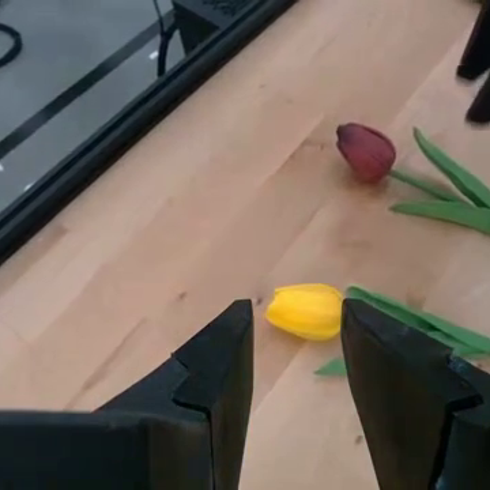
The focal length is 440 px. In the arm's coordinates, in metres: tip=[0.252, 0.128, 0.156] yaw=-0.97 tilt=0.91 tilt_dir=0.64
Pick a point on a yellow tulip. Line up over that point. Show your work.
Yellow tulip: at (304, 312)
Spot straight below the gripper: (288, 441)
Offset right in the picture ≈ 0.011 m
Offset up in the picture ≈ 0.066 m
Picture right, in the arm's axes = (cos(yaw), sin(yaw)) = (cos(-0.97), sin(-0.97)) = (0.565, -0.825)
Picture up, in the arm's axes = (-sin(yaw), cos(yaw)) = (0.825, 0.565)
Move = offset right · picture right + offset up · picture up = 0.011 · (0.565, -0.825) + 0.066 · (0.825, 0.565) = (0.061, 0.028) m
Target = tip + move = (0.252, 0.128) + (0.061, 0.028) = (0.313, 0.156) m
Distance to move = √(0.061² + 0.028²) = 0.067 m
Lined up to begin with (within 0.02 m)? 0.067 ≥ 0.02, so no
